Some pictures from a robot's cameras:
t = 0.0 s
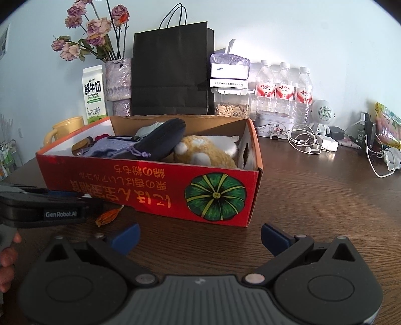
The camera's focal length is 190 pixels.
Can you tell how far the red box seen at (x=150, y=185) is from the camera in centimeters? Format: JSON {"answer_cm": 18.7}
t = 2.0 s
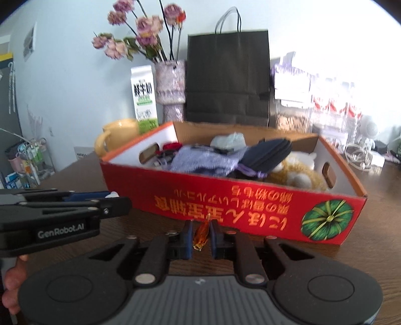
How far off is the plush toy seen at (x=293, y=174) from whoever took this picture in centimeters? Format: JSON {"answer_cm": 22.3}
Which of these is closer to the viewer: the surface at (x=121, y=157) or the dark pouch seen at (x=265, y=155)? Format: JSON {"answer": "dark pouch seen at (x=265, y=155)"}
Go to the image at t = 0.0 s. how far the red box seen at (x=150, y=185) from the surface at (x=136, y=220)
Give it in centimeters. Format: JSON {"answer_cm": 5.0}
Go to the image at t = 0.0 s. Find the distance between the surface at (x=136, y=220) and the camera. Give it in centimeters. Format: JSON {"answer_cm": 20.4}
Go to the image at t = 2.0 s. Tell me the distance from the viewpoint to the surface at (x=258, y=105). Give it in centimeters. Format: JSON {"answer_cm": 48.0}
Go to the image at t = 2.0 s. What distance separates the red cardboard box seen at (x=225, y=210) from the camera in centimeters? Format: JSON {"answer_cm": 19.5}
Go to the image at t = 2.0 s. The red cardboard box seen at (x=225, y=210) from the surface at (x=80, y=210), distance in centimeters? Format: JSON {"answer_cm": 14.1}
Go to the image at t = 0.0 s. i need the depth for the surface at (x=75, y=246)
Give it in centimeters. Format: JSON {"answer_cm": 7.3}
